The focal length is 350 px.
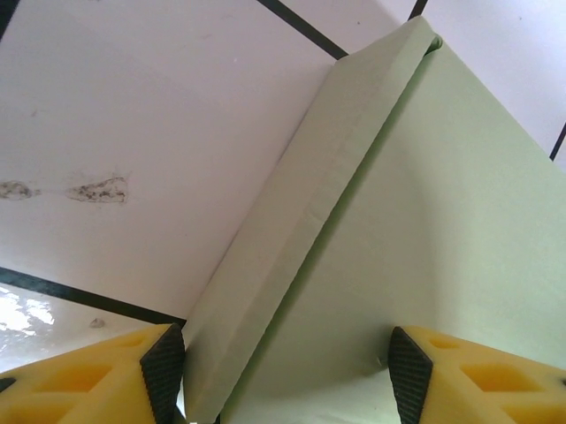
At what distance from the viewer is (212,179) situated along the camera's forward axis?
0.345ft

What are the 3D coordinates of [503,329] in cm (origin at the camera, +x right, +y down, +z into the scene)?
(7.2, 3.7, 11.2)

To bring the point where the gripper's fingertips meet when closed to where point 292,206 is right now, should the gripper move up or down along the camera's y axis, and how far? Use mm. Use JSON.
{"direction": "up", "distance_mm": 36}

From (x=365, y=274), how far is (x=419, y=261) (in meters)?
0.017

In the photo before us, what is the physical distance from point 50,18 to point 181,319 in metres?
0.088

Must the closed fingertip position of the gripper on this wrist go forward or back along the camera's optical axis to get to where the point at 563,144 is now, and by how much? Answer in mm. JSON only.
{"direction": "forward", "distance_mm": 71}

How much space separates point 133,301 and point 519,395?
0.095m

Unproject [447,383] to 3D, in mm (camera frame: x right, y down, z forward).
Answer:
(30, 31, 63)

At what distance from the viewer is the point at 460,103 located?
87 millimetres

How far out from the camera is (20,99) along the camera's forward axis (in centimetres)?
8.4

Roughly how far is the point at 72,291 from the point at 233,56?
0.264ft

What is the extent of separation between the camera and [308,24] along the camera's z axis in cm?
10.8

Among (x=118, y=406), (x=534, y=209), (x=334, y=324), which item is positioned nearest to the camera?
(x=118, y=406)

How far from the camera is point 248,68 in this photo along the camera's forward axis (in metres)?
0.103

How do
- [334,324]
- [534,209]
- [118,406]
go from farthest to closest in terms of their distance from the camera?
1. [534,209]
2. [334,324]
3. [118,406]

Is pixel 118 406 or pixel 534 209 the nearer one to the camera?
pixel 118 406

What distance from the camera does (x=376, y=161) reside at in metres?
0.081

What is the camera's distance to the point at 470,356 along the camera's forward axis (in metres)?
0.072

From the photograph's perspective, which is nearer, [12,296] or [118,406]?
[118,406]

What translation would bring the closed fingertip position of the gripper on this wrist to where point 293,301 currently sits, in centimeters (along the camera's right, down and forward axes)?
(0.1, -1.5, -1.5)

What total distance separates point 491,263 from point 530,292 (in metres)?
0.024

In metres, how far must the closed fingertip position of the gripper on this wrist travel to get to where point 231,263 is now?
0.026

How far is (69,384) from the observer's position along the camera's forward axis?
70 mm

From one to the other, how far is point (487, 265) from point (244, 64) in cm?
9.3

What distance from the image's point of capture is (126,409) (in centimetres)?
6.3

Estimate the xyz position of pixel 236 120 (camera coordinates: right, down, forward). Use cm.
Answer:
(-1.3, -2.8, 10.5)
